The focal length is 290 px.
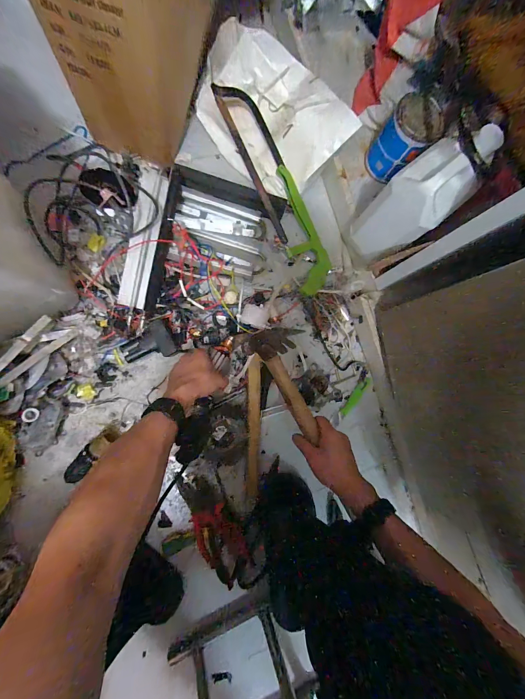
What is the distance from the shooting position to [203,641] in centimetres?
55.9

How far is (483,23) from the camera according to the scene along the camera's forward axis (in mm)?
460

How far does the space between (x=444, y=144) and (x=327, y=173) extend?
285mm

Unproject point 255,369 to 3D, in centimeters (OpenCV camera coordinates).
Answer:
(-1.6, 4.2, 61.9)

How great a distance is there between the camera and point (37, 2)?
1.377 ft

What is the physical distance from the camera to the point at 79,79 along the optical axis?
0.502m

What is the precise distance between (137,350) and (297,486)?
444 millimetres

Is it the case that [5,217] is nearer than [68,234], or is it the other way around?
[5,217]

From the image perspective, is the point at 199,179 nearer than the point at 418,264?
No

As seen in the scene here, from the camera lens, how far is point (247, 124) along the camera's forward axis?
65.5cm

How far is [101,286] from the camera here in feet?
1.978

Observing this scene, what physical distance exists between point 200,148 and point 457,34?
0.509 m

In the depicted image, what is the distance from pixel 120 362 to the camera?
60.6cm

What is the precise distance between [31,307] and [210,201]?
422 millimetres

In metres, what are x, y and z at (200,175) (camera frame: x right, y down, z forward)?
(-0.135, -0.380, 0.626)

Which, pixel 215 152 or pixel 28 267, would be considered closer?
pixel 28 267

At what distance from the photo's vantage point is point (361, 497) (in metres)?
0.463

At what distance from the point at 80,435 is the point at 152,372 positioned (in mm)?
191

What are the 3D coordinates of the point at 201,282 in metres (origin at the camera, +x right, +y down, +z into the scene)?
(-0.135, -0.149, 0.640)

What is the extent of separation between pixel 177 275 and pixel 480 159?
550mm

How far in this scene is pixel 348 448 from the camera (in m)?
0.493
